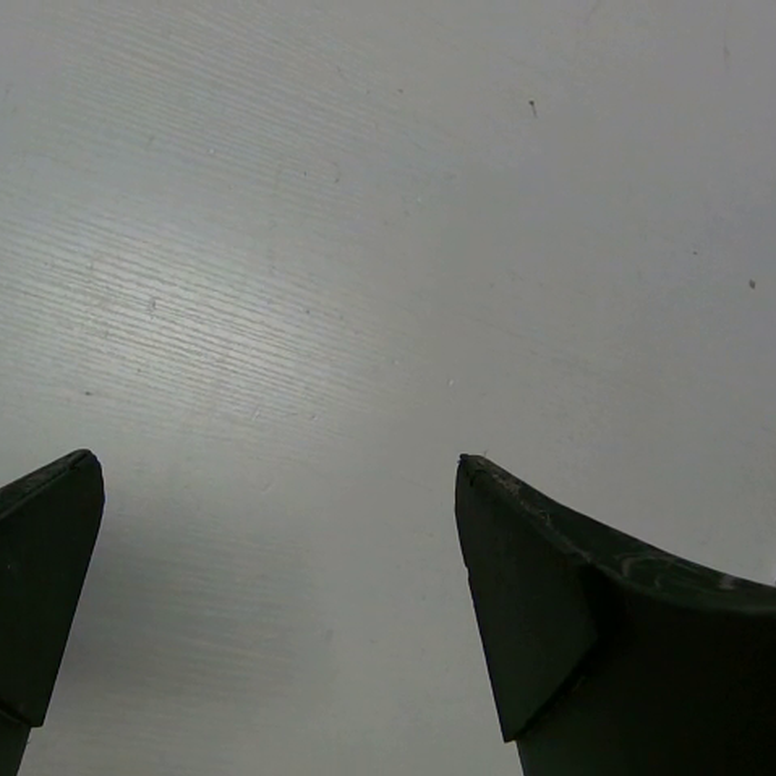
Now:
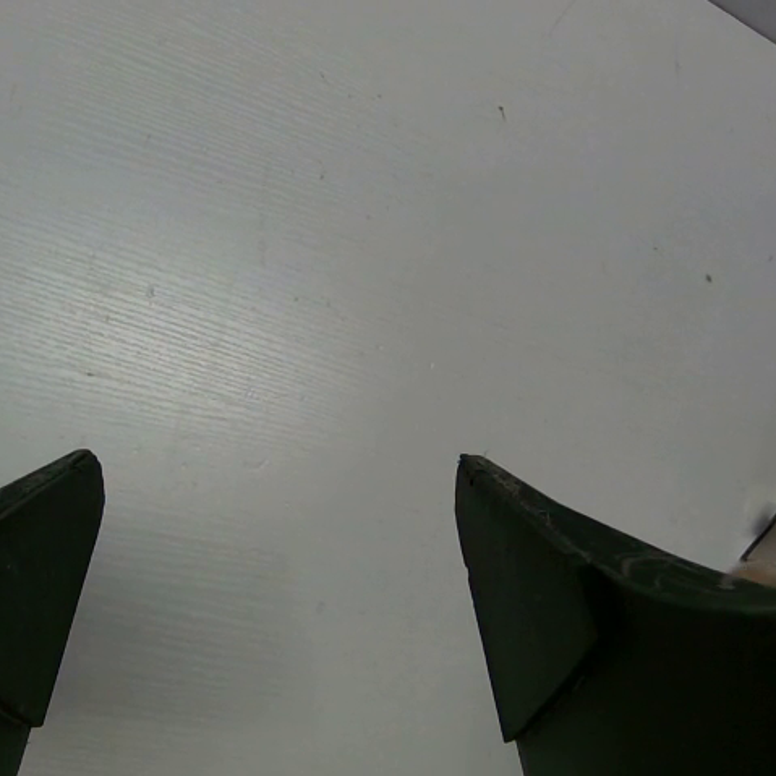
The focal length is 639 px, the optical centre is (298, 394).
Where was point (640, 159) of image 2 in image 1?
[681, 156]
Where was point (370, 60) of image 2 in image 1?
[390, 52]
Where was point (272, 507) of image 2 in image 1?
[280, 532]
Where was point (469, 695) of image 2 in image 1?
[483, 725]
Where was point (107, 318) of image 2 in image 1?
[106, 333]
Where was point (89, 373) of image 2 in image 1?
[87, 392]
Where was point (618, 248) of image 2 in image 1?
[653, 253]
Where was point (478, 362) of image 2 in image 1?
[501, 376]
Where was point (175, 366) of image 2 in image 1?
[178, 384]
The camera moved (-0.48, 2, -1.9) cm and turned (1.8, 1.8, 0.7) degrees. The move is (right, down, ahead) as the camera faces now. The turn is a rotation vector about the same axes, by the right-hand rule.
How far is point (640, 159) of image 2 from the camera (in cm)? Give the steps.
Same point in image 1: (681, 156)
Lens distortion: small
Corrected for the turn = (681, 156) rotated by (-1.8, -1.8, -0.7) degrees = (647, 178)
Shift in y = 178 - 159 = 19 px
Pixels from centre = 178 - 394 = -216 px
Depth = (focal length * move down - pixels from centre * move ahead) / shift = (639 * 2 - (-216) * (-1.9)) / 19 = (1278 - 410.4) / 19 = 867.6 / 19 = 45.7 cm
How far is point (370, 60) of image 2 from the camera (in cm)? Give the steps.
Same point in image 1: (390, 52)
Lens distortion: small
Corrected for the turn = (390, 52) rotated by (-1.8, -1.8, -0.7) degrees = (364, 78)
Shift in y = 78 - 60 = 18 px
Pixels from centre = 78 - 394 = -316 px
Depth = (focal length * move down - pixels from centre * move ahead) / shift = (639 * 2 - (-316) * (-1.9)) / 18 = (1278 - 600.4) / 18 = 677.6 / 18 = 37.6 cm
